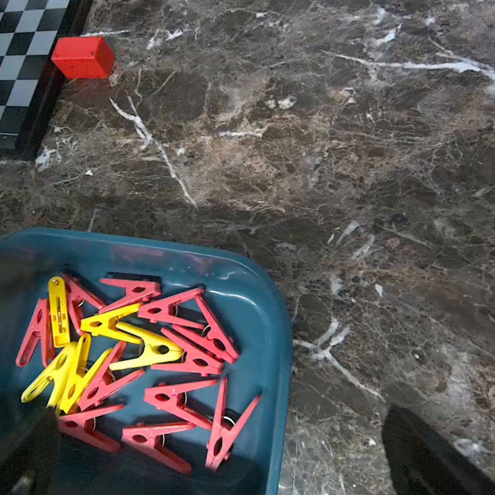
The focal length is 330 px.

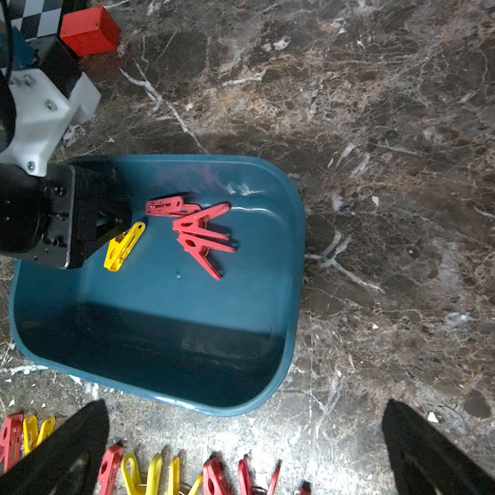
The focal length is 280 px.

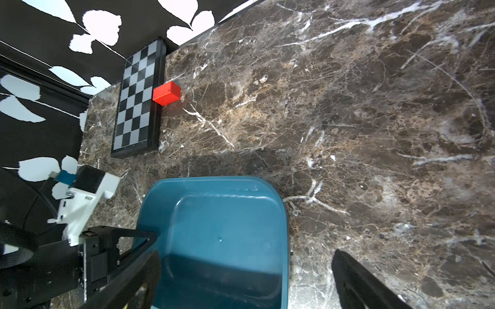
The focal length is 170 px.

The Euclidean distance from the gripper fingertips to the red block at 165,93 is 39.0 centimeters.
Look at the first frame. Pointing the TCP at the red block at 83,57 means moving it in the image up.
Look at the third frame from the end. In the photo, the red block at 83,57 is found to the left of the gripper.
